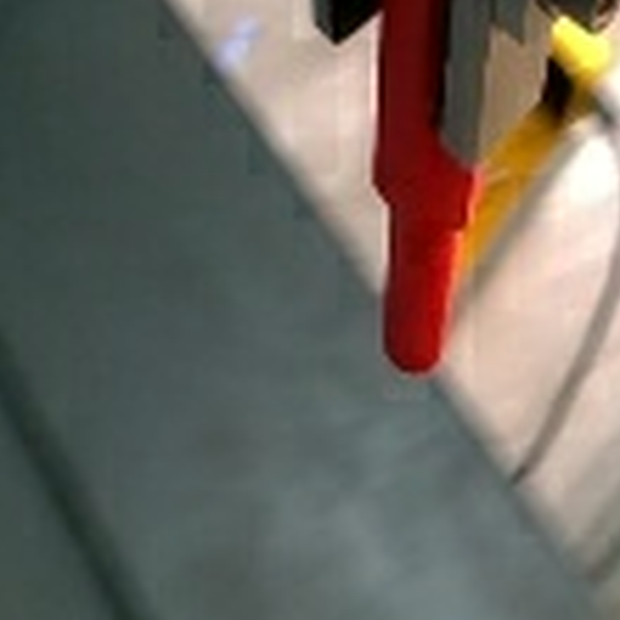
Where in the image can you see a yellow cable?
[521, 155]

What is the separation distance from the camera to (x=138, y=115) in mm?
584

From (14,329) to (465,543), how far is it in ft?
0.893

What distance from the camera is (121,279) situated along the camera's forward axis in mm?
537

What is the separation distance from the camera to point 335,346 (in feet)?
1.742

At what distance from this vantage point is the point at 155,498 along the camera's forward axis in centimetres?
48.6

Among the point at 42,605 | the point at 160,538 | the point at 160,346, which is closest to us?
the point at 42,605

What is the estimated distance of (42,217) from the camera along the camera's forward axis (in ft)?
1.801

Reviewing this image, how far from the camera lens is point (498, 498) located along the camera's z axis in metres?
0.502

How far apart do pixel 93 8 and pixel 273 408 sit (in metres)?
0.261

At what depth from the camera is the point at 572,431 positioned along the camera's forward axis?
0.569 meters

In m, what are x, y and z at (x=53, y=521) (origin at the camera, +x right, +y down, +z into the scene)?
(-0.132, 0.081, 0.472)

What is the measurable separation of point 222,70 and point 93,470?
0.754 feet

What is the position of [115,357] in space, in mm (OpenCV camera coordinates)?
(-110, 20, 516)

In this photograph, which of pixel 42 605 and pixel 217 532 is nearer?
pixel 42 605

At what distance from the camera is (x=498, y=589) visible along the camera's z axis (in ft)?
1.583

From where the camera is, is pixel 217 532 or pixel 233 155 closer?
pixel 217 532
